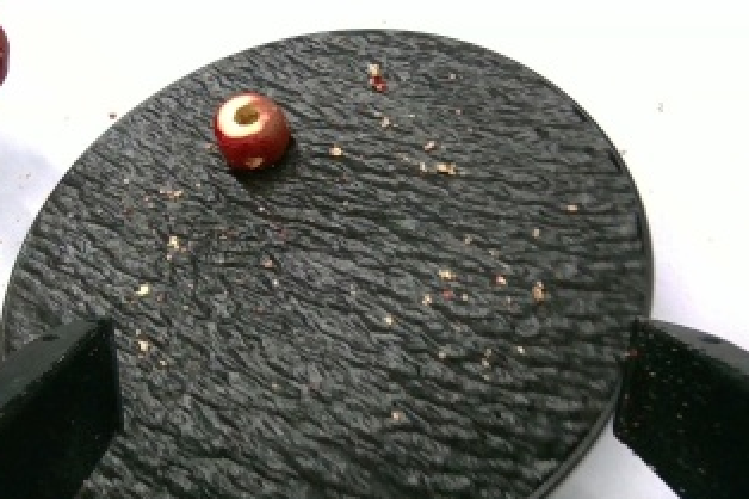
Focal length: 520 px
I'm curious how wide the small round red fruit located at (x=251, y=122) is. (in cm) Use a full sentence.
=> To grasp the small round red fruit located at (x=251, y=122), the gripper must open about 2.7 cm.
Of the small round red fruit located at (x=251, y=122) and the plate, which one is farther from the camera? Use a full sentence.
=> In terms of distance to the camera, between the plate and the small round red fruit located at (x=251, y=122) the larger belongs to the small round red fruit.
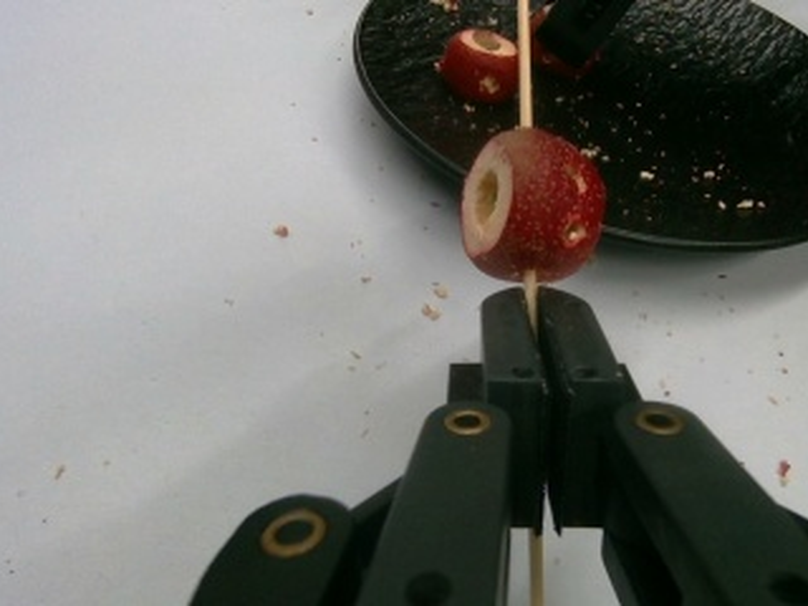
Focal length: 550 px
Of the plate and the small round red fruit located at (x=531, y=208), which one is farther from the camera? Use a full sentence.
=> In terms of distance to the camera, between the small round red fruit located at (x=531, y=208) and the plate the larger belongs to the plate.
